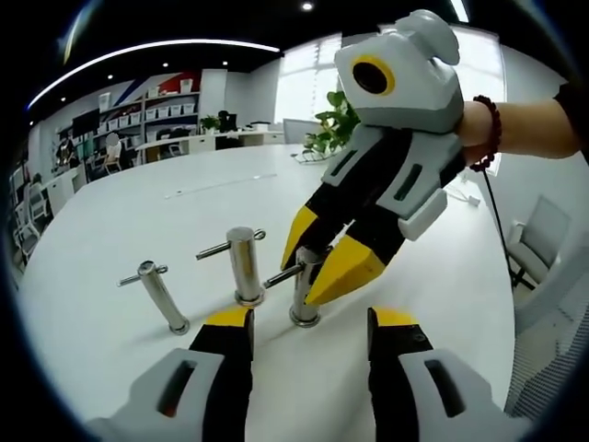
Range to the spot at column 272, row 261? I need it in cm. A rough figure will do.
20 centimeters

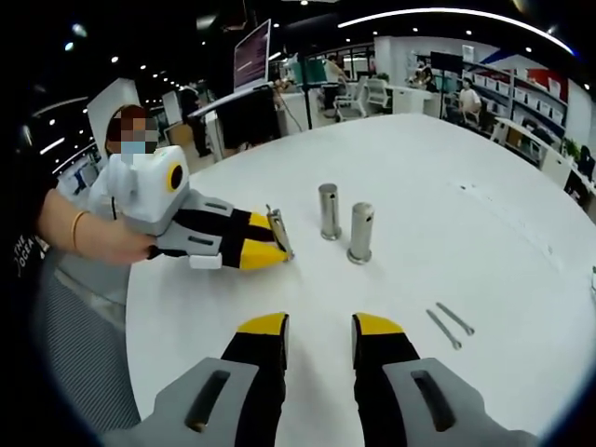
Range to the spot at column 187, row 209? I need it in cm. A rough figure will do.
18 centimeters

